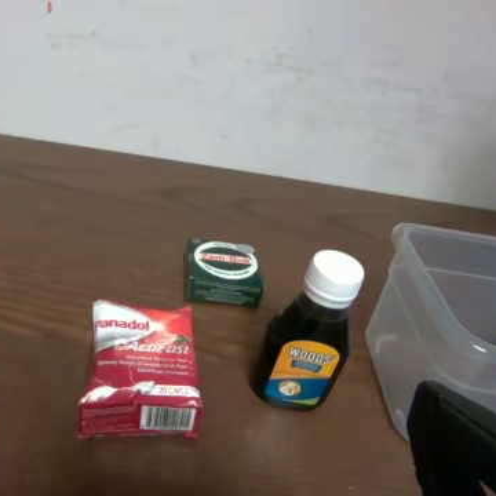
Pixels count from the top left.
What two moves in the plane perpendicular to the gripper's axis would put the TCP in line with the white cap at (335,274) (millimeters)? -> Right by 80mm / down by 46mm.
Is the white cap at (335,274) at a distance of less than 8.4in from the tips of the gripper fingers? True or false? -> True.
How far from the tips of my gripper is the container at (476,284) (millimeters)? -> Approximately 337mm.
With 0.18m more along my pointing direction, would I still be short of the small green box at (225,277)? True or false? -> True.
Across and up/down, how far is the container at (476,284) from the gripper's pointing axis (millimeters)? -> Right by 225mm / down by 105mm.
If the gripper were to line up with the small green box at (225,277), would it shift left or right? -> Right.
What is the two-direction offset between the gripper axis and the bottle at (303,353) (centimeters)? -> Right by 7.0cm / down by 10.1cm.
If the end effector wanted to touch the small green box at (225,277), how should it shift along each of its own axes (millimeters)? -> Right by 31mm / down by 110mm / forward by 247mm.
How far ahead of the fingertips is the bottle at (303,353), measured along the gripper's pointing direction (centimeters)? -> Approximately 14.1cm.
